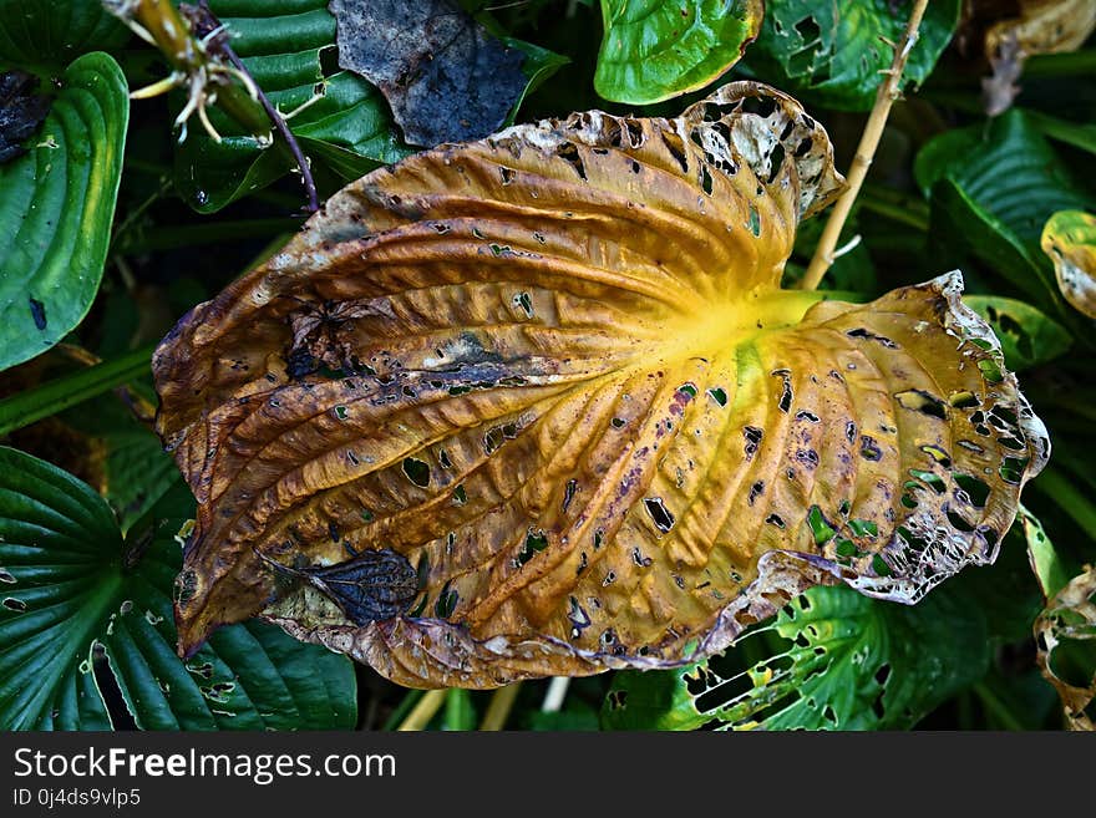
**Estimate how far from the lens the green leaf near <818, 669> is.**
52.7 centimetres.

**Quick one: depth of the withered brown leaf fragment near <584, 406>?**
44.2 centimetres.

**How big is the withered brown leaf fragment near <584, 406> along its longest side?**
24.8 centimetres.

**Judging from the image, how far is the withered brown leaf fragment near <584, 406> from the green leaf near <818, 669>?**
15.0 centimetres.

